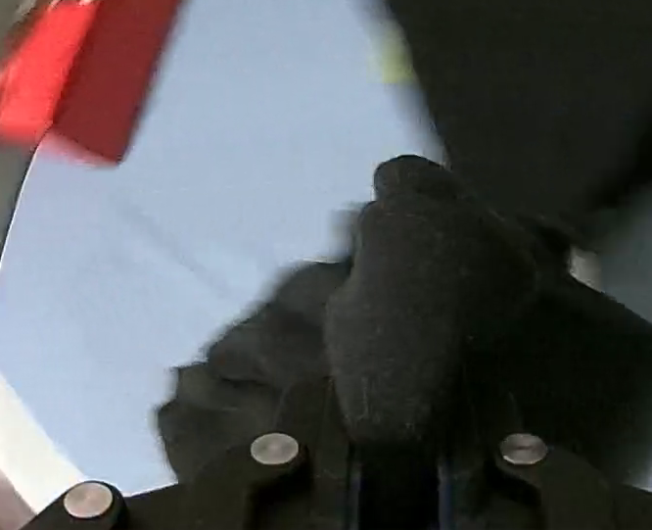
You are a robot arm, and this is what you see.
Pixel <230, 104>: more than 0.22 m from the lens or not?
Yes
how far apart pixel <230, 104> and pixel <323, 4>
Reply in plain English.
Taking depth into account, pixel <230, 104> and pixel <323, 4> are 0.090 m apart.
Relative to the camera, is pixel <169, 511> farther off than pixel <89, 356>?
No
